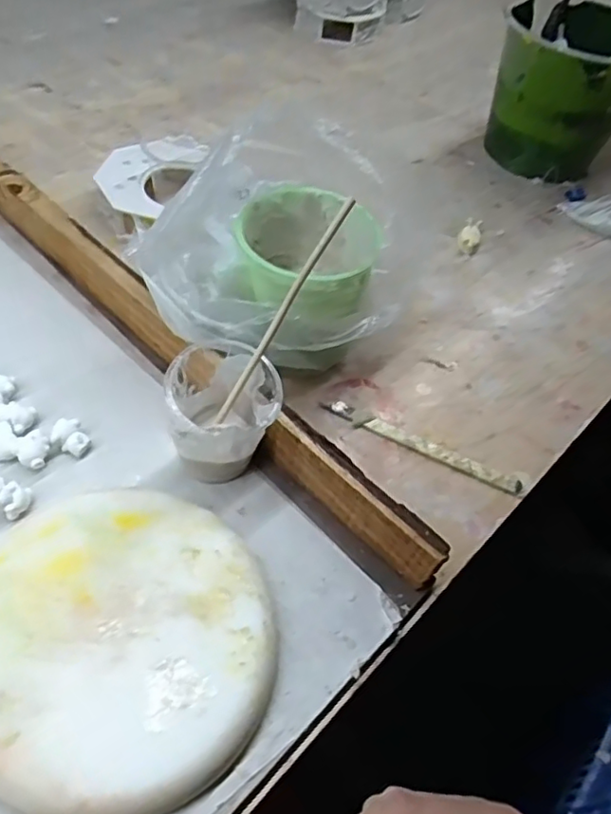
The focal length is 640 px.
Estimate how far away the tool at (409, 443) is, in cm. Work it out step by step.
Edges: (321, 403), (524, 490)
True size parallel to the image plane ~ 15.4 cm
Size in pixels = sqrt((524 - 321)**2 + (490 - 403)**2) = 221 px
Depth = focal length * true size / size in pixels = 640 * 15.4 / 221 = 44.6 cm
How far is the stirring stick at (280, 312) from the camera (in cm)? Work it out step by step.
Edges: (351, 197), (215, 425)
True size parallel to the image plane ~ 15.2 cm
Size in pixels = sqrt((351 - 215)**2 + (425 - 197)**2) = 265 px
Depth = focal length * true size / size in pixels = 640 * 15.2 / 265 = 36.7 cm
